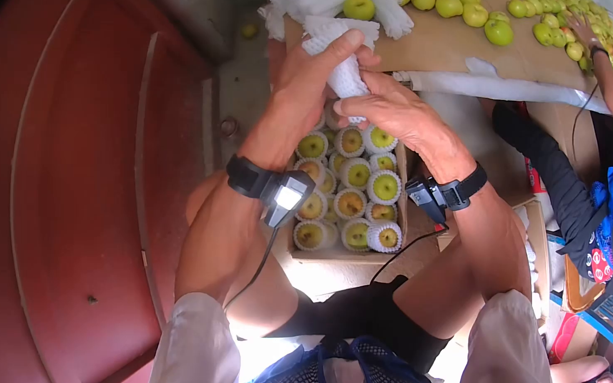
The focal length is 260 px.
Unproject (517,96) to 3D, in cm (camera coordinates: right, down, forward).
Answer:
(43.4, -22.1, 37.1)

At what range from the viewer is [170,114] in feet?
2.030

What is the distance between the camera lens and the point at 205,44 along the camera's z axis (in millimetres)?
782

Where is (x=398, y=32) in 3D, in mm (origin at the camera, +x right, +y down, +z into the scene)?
(163, -306, 388)

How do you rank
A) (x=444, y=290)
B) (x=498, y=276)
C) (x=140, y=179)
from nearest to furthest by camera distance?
1. (x=498, y=276)
2. (x=444, y=290)
3. (x=140, y=179)

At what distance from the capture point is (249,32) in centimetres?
89.6

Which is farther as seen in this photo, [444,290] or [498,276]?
[444,290]

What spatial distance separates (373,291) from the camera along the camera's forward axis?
56.1cm

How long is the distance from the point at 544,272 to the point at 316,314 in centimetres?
66.9

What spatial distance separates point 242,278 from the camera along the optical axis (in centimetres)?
34.1

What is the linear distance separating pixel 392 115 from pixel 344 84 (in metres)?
0.066

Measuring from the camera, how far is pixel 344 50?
9.00 inches

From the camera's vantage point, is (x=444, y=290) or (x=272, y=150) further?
(x=444, y=290)

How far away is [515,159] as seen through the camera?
0.725 m

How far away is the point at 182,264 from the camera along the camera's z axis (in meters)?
0.290

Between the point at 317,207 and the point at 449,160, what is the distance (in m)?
0.385

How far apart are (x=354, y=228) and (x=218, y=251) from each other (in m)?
0.368

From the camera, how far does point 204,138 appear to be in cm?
81.7

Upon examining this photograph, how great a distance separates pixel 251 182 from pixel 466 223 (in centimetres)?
24.8

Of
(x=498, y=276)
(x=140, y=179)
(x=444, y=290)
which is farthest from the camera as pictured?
(x=140, y=179)

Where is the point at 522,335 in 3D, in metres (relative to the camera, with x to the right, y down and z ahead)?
(0.233, 0.147, 0.165)

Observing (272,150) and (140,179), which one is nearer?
(272,150)

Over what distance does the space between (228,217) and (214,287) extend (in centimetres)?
9.7
